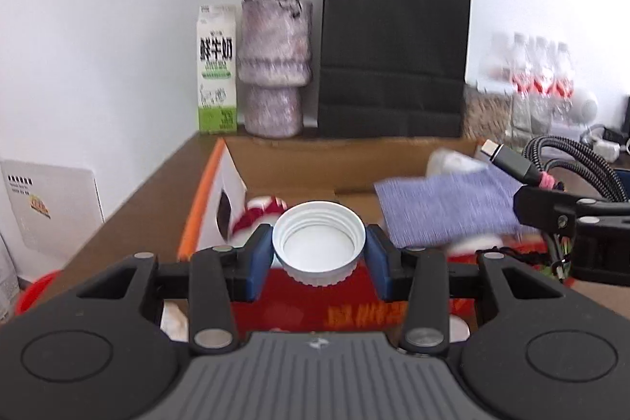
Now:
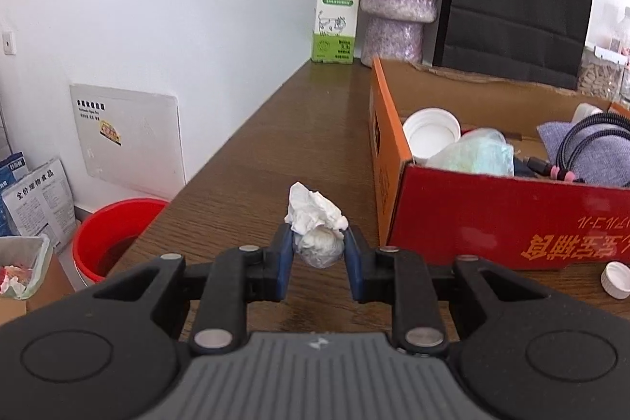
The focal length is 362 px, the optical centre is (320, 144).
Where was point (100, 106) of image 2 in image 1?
[28, 181]
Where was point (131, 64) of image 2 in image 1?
[50, 140]
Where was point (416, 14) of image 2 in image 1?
[287, 79]
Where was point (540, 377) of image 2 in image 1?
on the gripper
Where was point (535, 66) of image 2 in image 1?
[413, 112]
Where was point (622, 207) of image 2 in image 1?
hidden
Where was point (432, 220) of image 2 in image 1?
hidden
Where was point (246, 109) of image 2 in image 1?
hidden
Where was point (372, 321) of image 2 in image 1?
hidden
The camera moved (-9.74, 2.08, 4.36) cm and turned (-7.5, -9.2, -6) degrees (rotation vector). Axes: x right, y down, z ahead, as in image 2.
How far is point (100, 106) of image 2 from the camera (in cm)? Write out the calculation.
Match in image 1: (28, 181)
Lens distortion: too large to triangulate
Estimated depth ≈ 90.9 cm
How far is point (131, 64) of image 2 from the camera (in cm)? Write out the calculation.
Match in image 1: (50, 140)
Lens distortion: too large to triangulate
Estimated depth ≈ 83.2 cm
